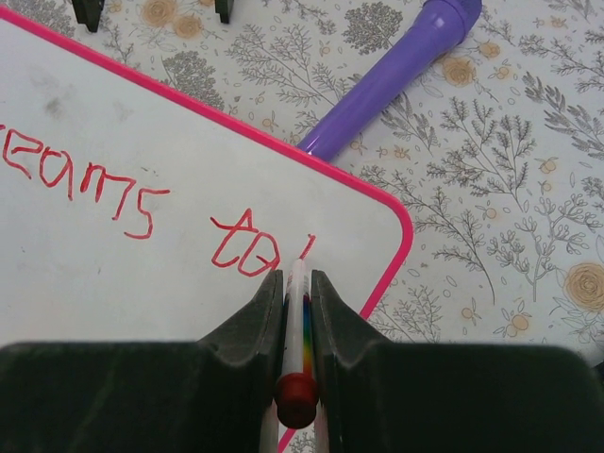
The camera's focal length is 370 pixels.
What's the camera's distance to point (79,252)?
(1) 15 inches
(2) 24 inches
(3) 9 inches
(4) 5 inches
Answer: 3
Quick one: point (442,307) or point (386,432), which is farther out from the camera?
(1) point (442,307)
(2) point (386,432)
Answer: 1
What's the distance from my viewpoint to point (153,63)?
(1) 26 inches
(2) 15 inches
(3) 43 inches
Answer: 2
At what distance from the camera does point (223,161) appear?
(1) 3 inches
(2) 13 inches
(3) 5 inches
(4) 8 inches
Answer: 4
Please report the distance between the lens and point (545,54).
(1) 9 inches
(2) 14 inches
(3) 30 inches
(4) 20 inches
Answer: 2
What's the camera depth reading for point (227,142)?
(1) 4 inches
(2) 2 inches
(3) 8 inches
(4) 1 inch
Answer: 3
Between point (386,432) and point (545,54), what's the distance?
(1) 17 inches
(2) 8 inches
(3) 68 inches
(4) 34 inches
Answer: 1
